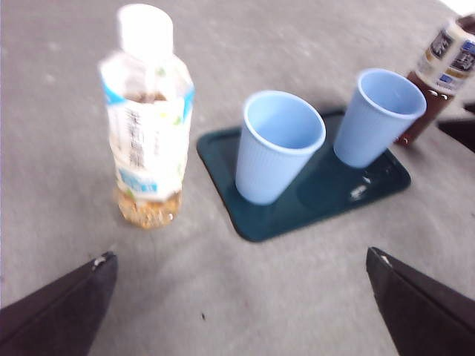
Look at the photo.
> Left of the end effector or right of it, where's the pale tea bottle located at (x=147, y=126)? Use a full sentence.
The pale tea bottle located at (x=147, y=126) is positioned to the gripper's left.
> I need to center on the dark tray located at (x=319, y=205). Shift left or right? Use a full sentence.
The dark tray located at (x=319, y=205) lies to the gripper's right.
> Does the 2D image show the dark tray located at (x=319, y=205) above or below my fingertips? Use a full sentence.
In the 2D image, the dark tray located at (x=319, y=205) is above the fingertips.
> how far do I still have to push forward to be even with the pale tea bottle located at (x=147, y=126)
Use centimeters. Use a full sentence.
The approach-axis offset between the TCP and the pale tea bottle located at (x=147, y=126) is 12.7 cm.
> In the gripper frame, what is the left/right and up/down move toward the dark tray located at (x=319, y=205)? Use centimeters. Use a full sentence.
The alignment correction needed for the dark tray located at (x=319, y=205) in gripper coordinates is 9.3 cm to the right and 10.5 cm down.
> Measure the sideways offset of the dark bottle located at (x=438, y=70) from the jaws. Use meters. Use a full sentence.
The lateral offset of the dark bottle located at (x=438, y=70) from the gripper fingertips is 0.237 m to the right.
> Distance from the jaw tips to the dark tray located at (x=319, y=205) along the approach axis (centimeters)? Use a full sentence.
In the gripper's forward direction, the gap from the tips to the dark tray located at (x=319, y=205) measures 27.3 cm.
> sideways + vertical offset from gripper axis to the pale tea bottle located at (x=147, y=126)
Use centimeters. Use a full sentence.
In the end effector's frame, pointing the fingers straight at the pale tea bottle located at (x=147, y=126) calls for a shift of 6.7 cm to the left and 2.3 cm up.
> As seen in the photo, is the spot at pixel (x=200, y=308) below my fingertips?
Yes.
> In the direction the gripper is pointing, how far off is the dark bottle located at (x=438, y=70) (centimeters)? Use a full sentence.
Along where the gripper points, the separation between its tips and the dark bottle located at (x=438, y=70) is 32.8 cm.
